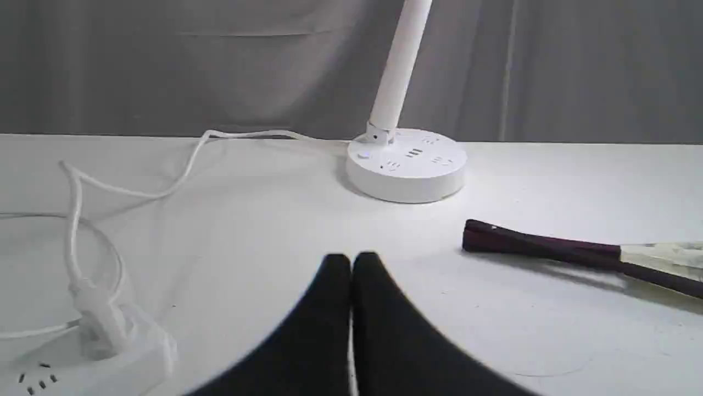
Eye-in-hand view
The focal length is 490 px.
(1) Q: how far are the fingertips from the white power strip located at column 82, row 363 (m)?
Solution: 0.271 m.
